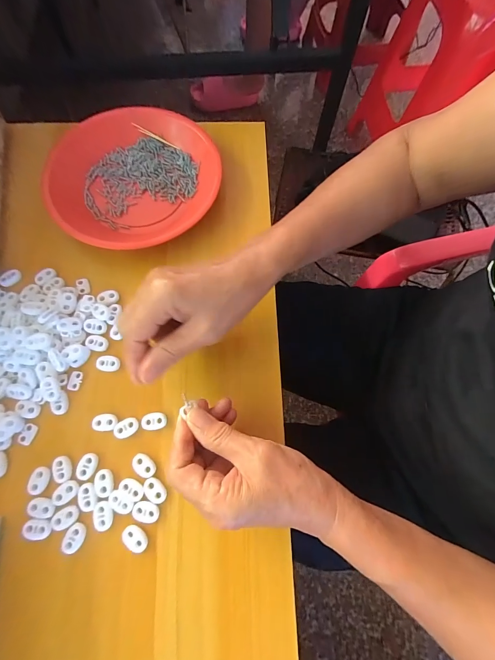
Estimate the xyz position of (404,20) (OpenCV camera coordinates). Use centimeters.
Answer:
(40.6, -80.1, 81.0)

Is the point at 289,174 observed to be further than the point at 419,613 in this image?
Yes

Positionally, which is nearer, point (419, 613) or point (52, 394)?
point (419, 613)

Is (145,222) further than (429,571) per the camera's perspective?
Yes

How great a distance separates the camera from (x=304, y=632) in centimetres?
66.9

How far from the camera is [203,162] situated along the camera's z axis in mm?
369

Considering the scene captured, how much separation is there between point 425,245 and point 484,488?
28.8 cm

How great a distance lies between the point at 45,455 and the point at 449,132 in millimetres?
449

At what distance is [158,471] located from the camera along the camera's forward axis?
0.920 ft

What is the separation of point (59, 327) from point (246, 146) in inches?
12.60

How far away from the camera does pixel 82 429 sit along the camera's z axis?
28.9 centimetres

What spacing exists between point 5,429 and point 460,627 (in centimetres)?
37.6

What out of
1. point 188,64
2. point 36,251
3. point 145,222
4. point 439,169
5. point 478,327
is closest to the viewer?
point 478,327

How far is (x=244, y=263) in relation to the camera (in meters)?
0.25

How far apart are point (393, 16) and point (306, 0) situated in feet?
1.06

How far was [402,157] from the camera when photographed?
0.29 meters

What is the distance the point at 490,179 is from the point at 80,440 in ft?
1.39

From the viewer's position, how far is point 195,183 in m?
0.38

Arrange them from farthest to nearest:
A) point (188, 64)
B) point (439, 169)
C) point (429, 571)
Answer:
point (188, 64) → point (439, 169) → point (429, 571)

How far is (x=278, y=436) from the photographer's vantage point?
0.29 meters

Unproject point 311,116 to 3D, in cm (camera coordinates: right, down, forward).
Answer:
(23.3, -77.1, 113.1)

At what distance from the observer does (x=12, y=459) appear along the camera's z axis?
0.28 m

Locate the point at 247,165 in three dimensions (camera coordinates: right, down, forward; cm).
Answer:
(0.0, -21.4, 40.8)
